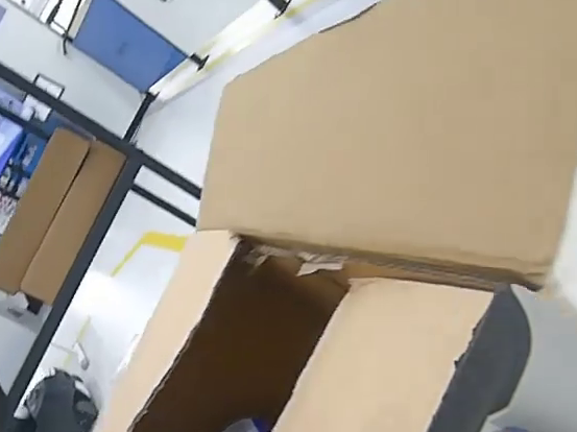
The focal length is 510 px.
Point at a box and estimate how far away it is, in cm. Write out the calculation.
Pixel: (76, 173)
Endpoints: (15, 293), (92, 141)
Size in pixels = sqrt((92 - 15)**2 + (293 - 141)**2) = 170 px
Actual size ~ 28.3 cm
Depth = focal length * actual size / size in pixels = 510 * 28.3 / 170 = 84.9 cm
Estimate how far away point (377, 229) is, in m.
0.22
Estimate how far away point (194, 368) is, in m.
0.42
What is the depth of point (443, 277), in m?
0.19
